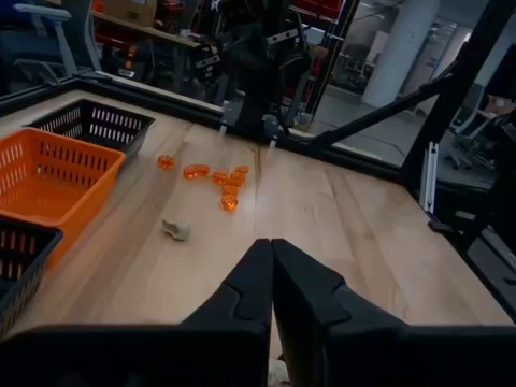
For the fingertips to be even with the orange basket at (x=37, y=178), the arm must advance 27.5 centimetres.
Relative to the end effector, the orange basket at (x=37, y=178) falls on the left.
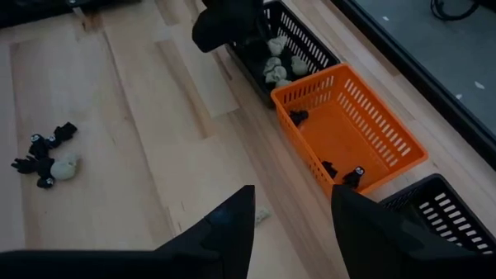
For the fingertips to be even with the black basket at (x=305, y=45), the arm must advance 32.1 centimetres.
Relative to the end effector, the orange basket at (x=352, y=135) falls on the right.
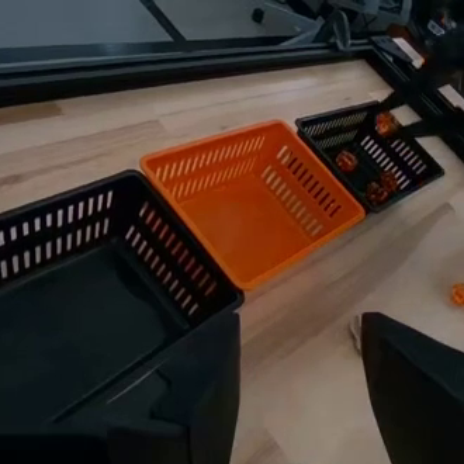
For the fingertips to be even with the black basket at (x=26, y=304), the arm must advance 14.7 centimetres.
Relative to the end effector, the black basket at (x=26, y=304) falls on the left.
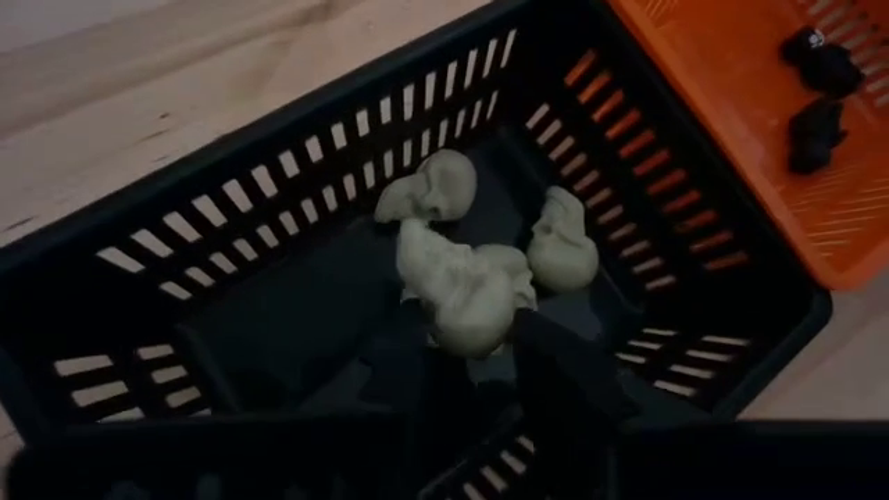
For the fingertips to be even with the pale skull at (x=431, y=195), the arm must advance 3.8 centimetres.
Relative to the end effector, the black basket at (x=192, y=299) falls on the left.
